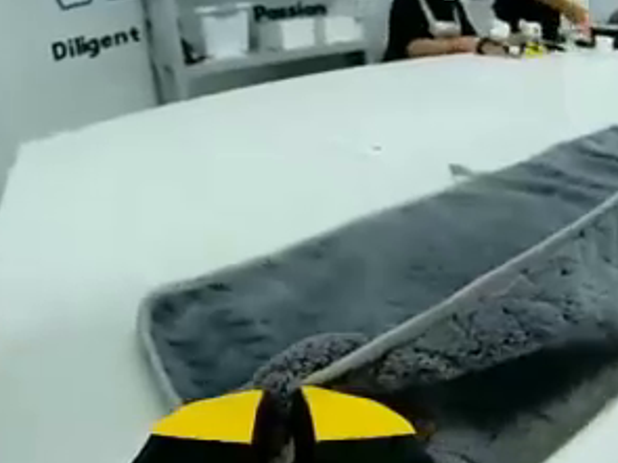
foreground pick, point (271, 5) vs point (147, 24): Point (147, 24).
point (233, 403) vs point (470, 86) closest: Point (233, 403).
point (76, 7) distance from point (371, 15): 176 centimetres.
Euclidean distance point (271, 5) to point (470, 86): 223 centimetres.
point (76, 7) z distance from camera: 203 centimetres.
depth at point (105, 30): 218 centimetres.
